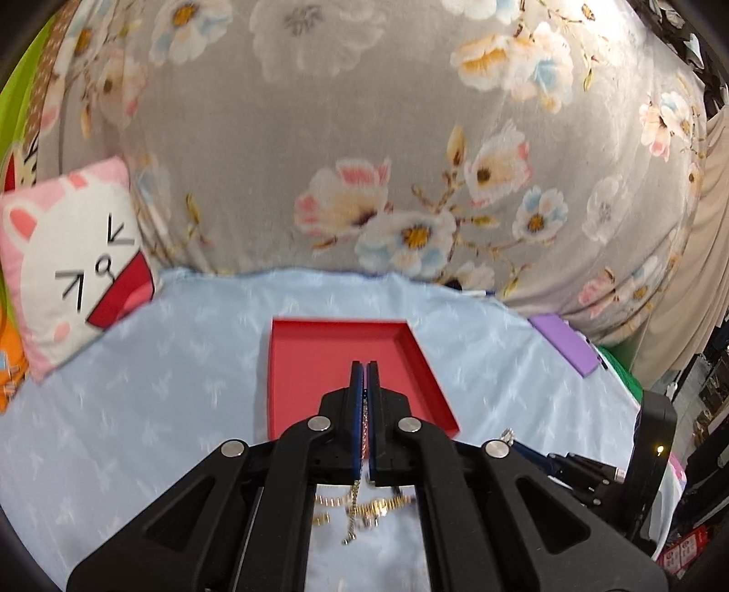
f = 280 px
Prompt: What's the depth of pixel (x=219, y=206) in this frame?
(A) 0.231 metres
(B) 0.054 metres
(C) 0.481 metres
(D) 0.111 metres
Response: C

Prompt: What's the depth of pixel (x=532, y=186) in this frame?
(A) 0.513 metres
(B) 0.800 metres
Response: A

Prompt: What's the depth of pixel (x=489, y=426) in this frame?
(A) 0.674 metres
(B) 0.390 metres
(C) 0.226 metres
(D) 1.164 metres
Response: B

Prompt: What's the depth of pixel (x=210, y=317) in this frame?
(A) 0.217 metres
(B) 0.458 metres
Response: B

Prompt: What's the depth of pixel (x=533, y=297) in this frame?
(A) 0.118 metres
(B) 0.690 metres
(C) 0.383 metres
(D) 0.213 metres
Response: B

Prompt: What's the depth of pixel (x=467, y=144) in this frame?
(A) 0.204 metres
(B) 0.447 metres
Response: B

